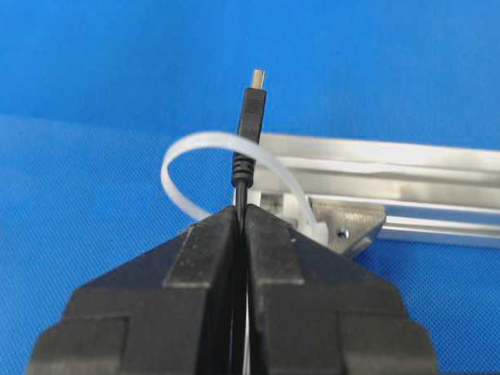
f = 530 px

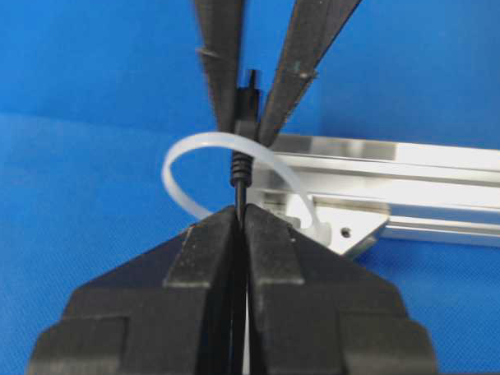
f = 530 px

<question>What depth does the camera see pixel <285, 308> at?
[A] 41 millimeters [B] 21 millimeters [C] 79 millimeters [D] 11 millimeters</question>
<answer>[C]</answer>
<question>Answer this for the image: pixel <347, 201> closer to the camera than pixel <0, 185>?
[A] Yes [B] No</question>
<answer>[A]</answer>
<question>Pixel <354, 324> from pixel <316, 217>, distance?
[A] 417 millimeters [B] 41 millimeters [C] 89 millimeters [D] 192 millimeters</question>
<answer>[C]</answer>
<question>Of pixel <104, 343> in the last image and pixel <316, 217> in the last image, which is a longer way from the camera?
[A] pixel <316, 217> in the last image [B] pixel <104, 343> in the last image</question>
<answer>[A]</answer>
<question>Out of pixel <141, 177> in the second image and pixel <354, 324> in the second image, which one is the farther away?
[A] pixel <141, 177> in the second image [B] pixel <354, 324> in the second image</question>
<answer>[A]</answer>
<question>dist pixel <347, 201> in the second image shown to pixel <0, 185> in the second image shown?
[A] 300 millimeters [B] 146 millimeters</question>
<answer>[B]</answer>
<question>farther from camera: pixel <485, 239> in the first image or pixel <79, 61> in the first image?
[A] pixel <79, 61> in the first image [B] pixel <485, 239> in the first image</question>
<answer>[A]</answer>
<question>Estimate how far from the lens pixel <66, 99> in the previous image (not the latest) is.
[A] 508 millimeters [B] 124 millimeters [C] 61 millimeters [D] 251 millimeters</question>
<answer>[D]</answer>
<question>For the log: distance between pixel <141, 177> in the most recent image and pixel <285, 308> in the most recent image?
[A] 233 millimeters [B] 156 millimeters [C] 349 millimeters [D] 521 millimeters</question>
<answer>[B]</answer>
